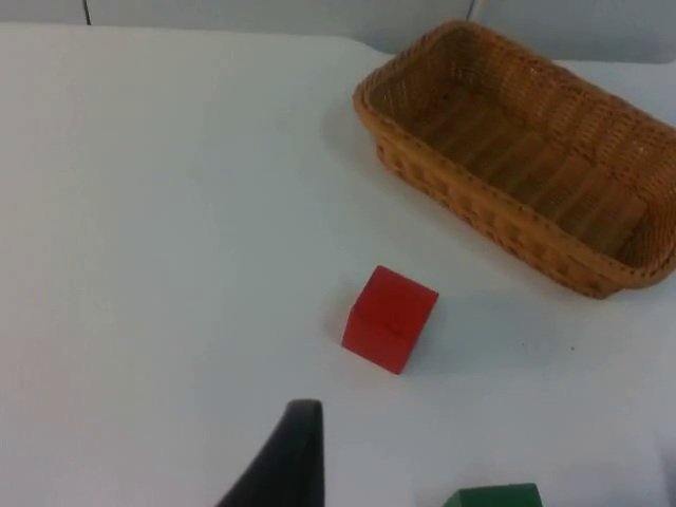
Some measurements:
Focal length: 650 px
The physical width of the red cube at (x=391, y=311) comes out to 4.8 cm.
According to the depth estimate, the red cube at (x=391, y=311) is 45.1 cm from the camera.
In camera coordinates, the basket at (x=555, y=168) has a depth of 61.8 cm.
